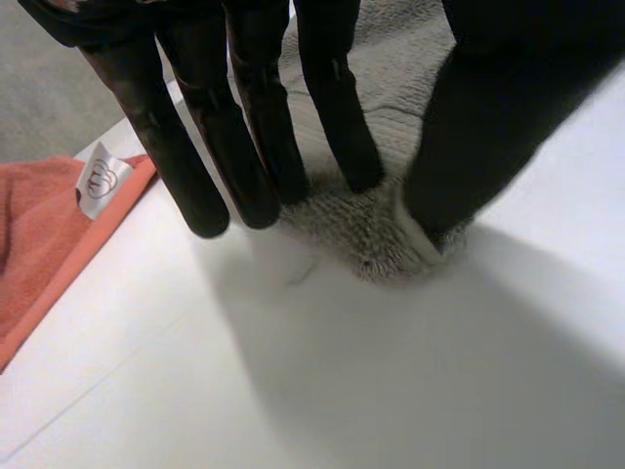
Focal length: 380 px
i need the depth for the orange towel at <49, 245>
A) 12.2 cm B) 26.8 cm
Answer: B) 26.8 cm
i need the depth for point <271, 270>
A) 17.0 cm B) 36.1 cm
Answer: A) 17.0 cm
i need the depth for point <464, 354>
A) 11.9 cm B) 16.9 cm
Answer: A) 11.9 cm
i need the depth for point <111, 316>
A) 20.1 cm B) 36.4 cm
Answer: A) 20.1 cm
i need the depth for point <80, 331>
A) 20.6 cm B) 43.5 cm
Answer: A) 20.6 cm
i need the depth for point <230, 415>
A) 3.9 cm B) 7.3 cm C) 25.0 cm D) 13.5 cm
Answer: D) 13.5 cm
